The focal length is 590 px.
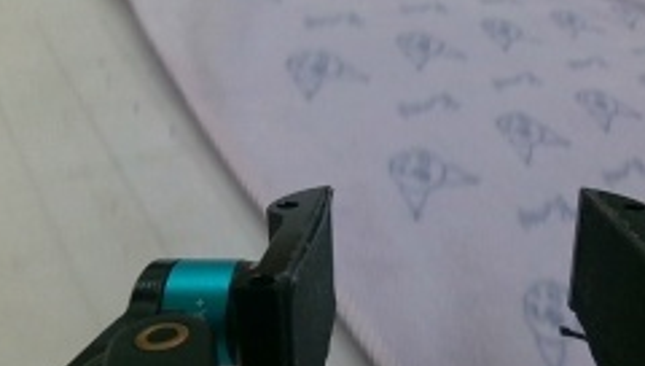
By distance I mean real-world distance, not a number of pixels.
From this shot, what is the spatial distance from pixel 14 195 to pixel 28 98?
0.128 ft

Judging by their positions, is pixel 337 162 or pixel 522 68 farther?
pixel 522 68

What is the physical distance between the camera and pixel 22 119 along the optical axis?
0.17m

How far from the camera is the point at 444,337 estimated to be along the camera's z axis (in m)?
0.14

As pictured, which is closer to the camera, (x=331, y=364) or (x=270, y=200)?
(x=331, y=364)

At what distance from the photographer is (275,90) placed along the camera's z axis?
203 millimetres

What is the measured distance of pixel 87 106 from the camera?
0.18 metres

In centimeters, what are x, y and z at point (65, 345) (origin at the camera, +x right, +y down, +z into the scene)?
(-5.1, 3.3, 12.3)

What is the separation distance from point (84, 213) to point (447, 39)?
172mm

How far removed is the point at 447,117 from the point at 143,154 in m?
0.10

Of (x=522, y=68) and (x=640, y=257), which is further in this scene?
(x=522, y=68)

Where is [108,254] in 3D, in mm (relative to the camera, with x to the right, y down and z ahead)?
(-49, 17, 142)

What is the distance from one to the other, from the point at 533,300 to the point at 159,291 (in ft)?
0.36

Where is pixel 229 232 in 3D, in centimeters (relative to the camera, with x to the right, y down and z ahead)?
(-2.3, 1.3, 15.3)

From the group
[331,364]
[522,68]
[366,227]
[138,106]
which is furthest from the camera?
[522,68]

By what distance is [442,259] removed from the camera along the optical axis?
15.9 centimetres

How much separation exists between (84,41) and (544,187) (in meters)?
0.16

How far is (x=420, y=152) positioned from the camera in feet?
0.63

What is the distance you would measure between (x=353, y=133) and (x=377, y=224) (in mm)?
41

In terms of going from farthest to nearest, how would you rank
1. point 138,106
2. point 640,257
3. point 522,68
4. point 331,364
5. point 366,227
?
point 522,68, point 138,106, point 366,227, point 331,364, point 640,257

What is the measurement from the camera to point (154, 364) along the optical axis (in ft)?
0.21

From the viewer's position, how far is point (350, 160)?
0.18m

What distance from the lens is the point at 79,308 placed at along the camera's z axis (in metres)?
0.13
